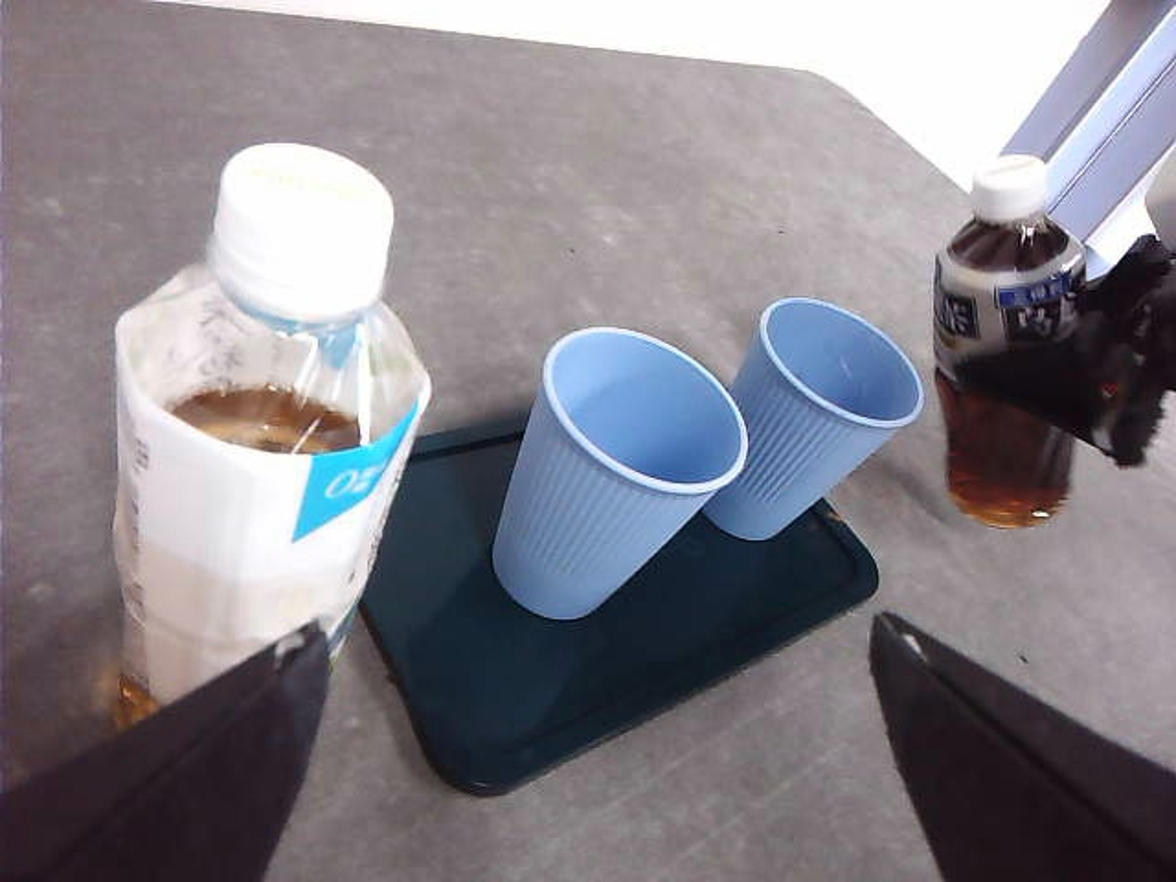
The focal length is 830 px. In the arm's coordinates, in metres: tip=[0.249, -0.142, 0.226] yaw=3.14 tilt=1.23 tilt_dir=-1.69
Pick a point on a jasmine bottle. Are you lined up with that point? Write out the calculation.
Jasmine bottle: pixel (260, 432)
Where the gripper would land, going straight down: below the image
Error right in the image: about -0.063 m
Error up in the image: about 0.051 m
Image right, in the arm's axes = (cos(yaw), sin(yaw)) = (cos(3.14), sin(3.14)) = (-1.000, 0.002)
Image up, in the arm's axes = (-sin(yaw), cos(yaw)) = (-0.002, -1.000)
Move = error right * image right + error up * image up = -0.063 * (-1.000, 0.002) + 0.051 * (-0.002, -1.000) = (0.063, -0.051) m
Goal = tip + move = (0.249, -0.142) + (0.063, -0.051) = (0.312, -0.193) m
Length of the move = sqrt(0.063^2 + (-0.051)^2) = 0.081 m
Lined up (within 0.02 m)? 0.081 >= 0.02, so no
